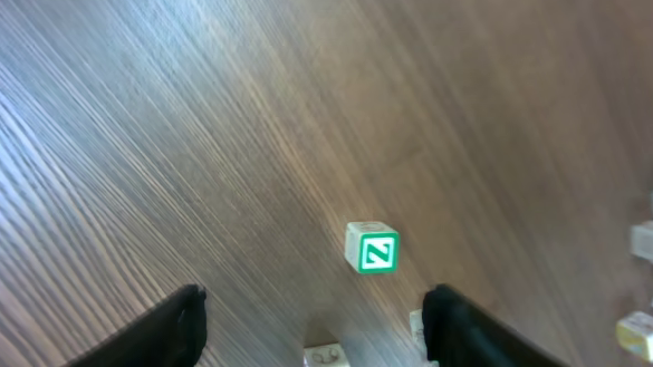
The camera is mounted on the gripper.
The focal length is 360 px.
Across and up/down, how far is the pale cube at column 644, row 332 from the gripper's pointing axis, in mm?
right by 318 and down by 222
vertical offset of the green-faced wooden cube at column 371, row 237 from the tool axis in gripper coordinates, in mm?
down by 80
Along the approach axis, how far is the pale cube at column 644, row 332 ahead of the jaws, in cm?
17.9
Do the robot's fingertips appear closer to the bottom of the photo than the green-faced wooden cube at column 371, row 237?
yes
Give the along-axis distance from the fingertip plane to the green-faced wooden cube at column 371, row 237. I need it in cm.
14.2
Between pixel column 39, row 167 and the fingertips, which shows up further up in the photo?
pixel column 39, row 167
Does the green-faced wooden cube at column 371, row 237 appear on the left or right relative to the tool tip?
right
